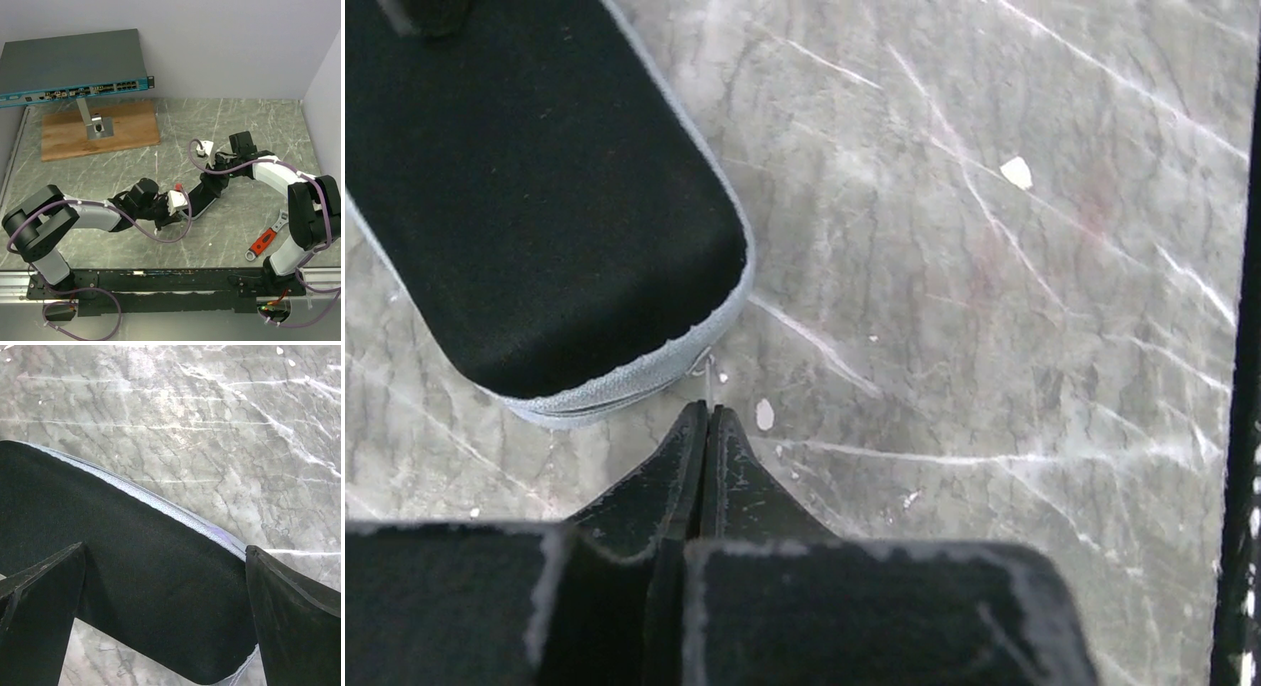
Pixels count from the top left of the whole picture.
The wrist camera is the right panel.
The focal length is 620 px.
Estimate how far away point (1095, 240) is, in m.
0.185
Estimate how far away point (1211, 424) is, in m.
0.178
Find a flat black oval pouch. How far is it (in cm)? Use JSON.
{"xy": [522, 200], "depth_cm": 12.5}
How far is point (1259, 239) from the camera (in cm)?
18.7
